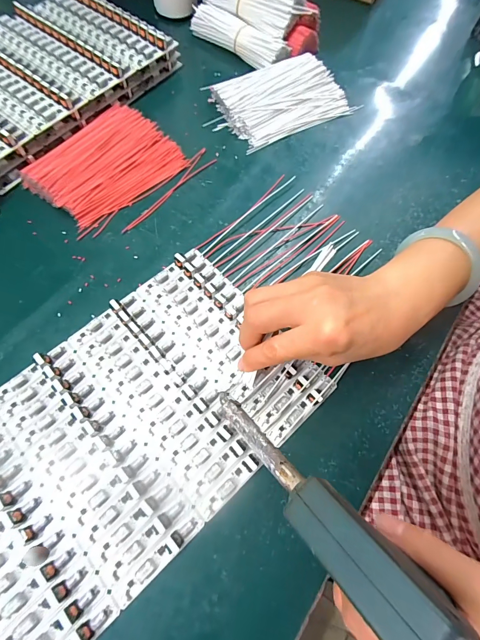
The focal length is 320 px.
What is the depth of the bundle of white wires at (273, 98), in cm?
40.0
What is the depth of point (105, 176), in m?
0.33
